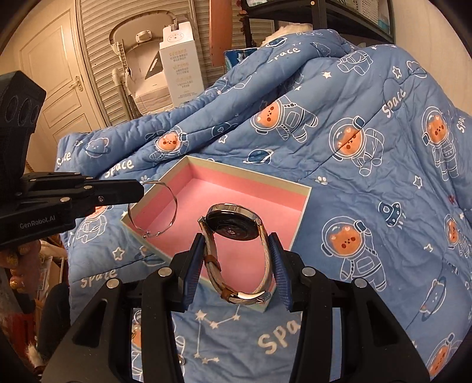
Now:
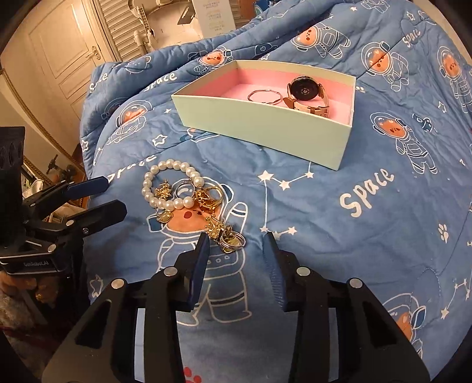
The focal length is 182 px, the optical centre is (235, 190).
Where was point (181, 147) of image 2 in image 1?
[135, 267]
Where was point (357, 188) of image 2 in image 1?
[278, 329]
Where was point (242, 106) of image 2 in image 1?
hidden
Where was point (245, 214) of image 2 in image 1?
[183, 345]
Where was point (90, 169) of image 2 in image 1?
[66, 242]
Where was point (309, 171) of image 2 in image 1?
[236, 313]
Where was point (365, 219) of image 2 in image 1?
[278, 355]
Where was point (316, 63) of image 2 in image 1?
[277, 147]
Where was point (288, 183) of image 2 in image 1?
[216, 324]
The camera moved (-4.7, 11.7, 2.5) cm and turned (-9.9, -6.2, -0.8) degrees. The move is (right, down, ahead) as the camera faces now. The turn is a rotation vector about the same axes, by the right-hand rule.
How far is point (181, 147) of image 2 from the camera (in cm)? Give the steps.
Match in image 1: (135, 267)
Lens distortion: too large to triangulate
Depth ≈ 20.1 cm
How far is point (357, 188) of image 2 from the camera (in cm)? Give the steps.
Match in image 1: (278, 329)
Lens distortion: too large to triangulate
Depth ≈ 13.0 cm
